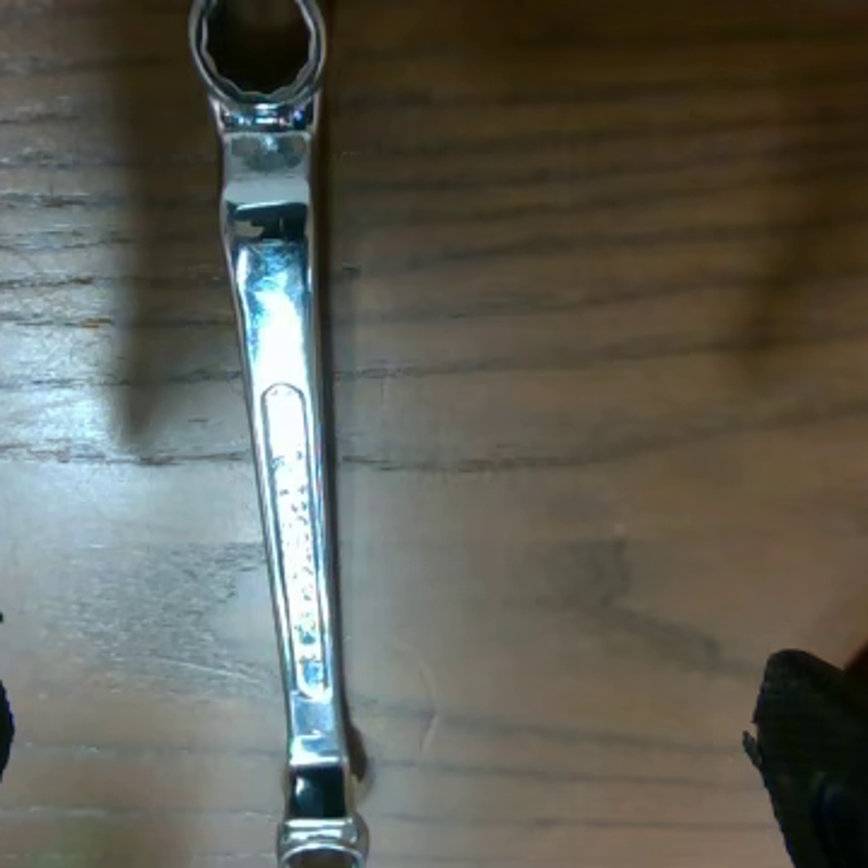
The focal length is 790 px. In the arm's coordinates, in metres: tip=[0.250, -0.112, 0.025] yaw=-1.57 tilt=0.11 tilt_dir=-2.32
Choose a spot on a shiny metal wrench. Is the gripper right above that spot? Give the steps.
Shiny metal wrench: pixel (261, 95)
Going straight down, the gripper lands at: (354, 524)
Error right in the picture ≈ -0.010 m
Error up in the picture ≈ 0.067 m
Picture right, in the arm's axes = (cos(yaw), sin(yaw)) = (cos(-1.57), sin(-1.57)) = (0.001, -1.000)
Picture up, in the arm's axes = (-sin(yaw), cos(yaw)) = (1.000, 0.001)
Move = error right × picture right + error up × picture up = -0.010 × (0.001, -1.000) + 0.067 × (1.000, 0.001) = (0.067, 0.010) m
Target = tip + move = (0.250, -0.112) + (0.067, 0.010) = (0.317, -0.102) m
Distance to move = √(0.067² + 0.010²) = 0.068 m
Lined up (within 0.02 m)? 0.068 ≥ 0.02, so no
